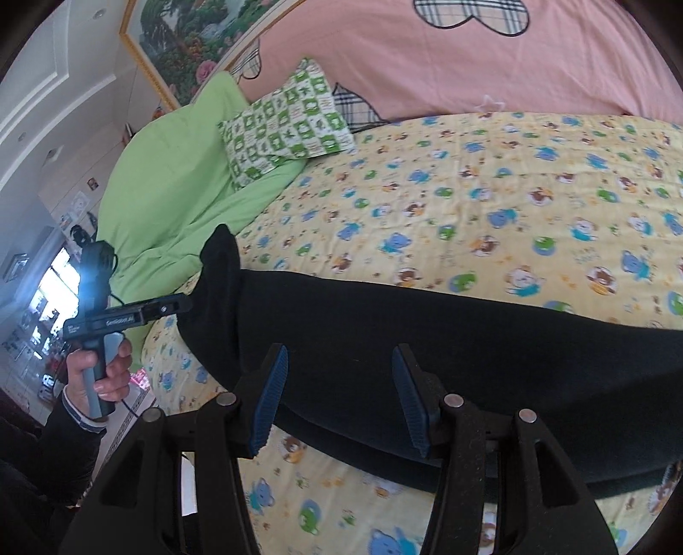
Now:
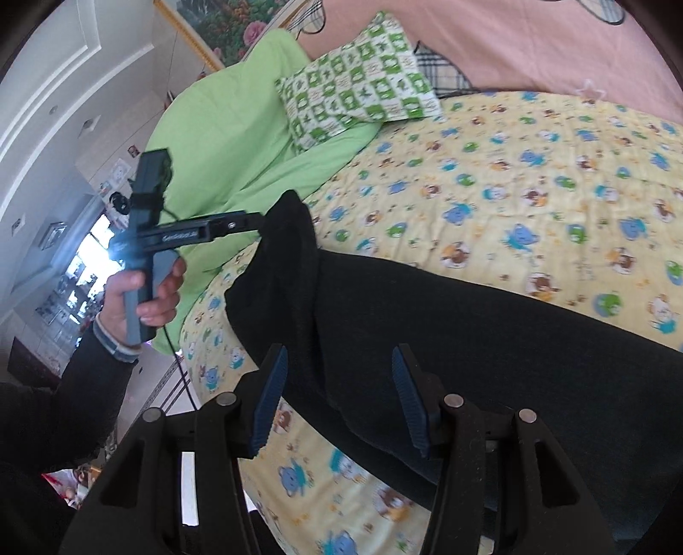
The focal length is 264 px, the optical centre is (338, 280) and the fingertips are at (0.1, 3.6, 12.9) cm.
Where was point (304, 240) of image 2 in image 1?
[230, 265]
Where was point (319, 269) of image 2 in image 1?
[241, 286]
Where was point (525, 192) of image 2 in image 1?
[406, 206]
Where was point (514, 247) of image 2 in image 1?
[388, 251]
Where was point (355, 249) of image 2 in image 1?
[273, 268]
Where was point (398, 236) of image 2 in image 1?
[304, 255]
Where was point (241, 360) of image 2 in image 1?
[189, 362]
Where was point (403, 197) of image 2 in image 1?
[312, 223]
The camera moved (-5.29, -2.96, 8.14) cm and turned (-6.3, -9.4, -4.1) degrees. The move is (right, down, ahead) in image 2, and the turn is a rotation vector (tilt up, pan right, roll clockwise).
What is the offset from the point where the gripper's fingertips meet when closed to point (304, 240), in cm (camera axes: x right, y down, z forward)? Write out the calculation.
Match in image 1: (230, 265)
Lens distortion: too large to triangulate
Depth by eye ~ 27.8 cm
Right of the camera = (x - centre x) * depth / focal length = (304 - 338) * 27.8 / 264 = -3.6 cm
Down from the camera = (y - centre y) * depth / focal length = (240 - 280) * 27.8 / 264 = -4.2 cm
Offset = (right, down, depth) - fingertips = (-3.6, -4.2, 27.8) - (0.1, 3.6, 12.9) = (-3.7, -7.8, 14.9) cm
Between the fingers? no
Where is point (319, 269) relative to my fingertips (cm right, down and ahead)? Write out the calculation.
Match in image 1: (241, 286)
Lens distortion: too large to triangulate
Depth by eye ~ 27.1 cm
Right of the camera = (x - centre x) * depth / focal length = (319 - 338) * 27.1 / 264 = -2.0 cm
Down from the camera = (y - centre y) * depth / focal length = (269 - 280) * 27.1 / 264 = -1.1 cm
Offset = (right, down, depth) - fingertips = (-2.0, -1.1, 27.1) - (0.1, 3.6, 12.9) = (-2.1, -4.7, 14.2) cm
Between the fingers? no
